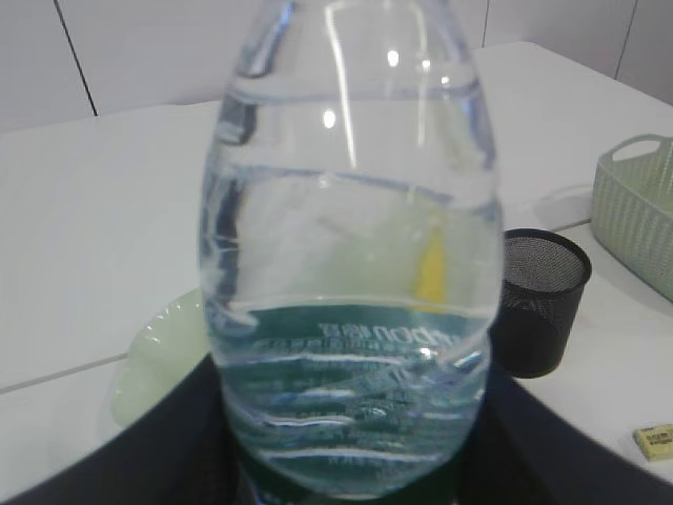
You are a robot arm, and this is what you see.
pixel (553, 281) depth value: 44.8 cm
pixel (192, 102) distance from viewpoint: 98.5 cm
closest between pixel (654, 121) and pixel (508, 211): pixel (508, 211)
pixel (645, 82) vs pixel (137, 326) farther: pixel (645, 82)
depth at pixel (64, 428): 43.8 cm
